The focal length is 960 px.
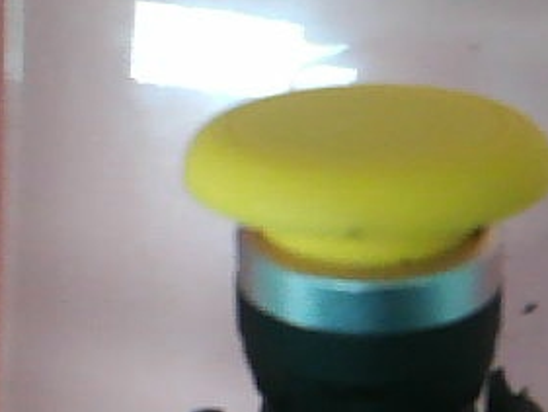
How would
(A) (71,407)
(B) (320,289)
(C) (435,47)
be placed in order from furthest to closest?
(A) (71,407)
(C) (435,47)
(B) (320,289)

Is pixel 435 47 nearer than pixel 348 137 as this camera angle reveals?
No

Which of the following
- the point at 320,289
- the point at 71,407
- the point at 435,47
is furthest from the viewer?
the point at 71,407

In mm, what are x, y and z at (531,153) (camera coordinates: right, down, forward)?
(35, -7, 129)

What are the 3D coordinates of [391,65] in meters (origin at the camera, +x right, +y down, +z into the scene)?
(0.026, -0.031, 0.209)

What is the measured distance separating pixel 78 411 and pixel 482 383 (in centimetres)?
14.8

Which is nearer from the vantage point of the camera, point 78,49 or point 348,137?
point 348,137

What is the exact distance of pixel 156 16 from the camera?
0.691ft

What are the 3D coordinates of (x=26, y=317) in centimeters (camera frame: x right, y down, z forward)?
(-5.7, 2.6, 22.6)

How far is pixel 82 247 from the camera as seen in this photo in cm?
22.2

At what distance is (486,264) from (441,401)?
0.01 metres

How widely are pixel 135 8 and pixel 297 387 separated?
134mm

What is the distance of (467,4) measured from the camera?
0.20 metres

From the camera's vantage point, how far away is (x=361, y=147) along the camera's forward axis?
0.10 metres

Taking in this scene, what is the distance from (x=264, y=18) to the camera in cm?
20.9

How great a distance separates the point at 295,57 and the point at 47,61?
5.4 cm

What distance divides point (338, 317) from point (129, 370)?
0.471 ft

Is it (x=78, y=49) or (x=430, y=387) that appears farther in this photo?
(x=78, y=49)

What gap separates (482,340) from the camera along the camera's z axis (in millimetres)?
98

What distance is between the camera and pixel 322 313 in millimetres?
92

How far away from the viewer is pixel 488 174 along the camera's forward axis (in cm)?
9.3

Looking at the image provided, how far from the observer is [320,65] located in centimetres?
21.0

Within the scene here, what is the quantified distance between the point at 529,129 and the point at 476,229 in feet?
0.29
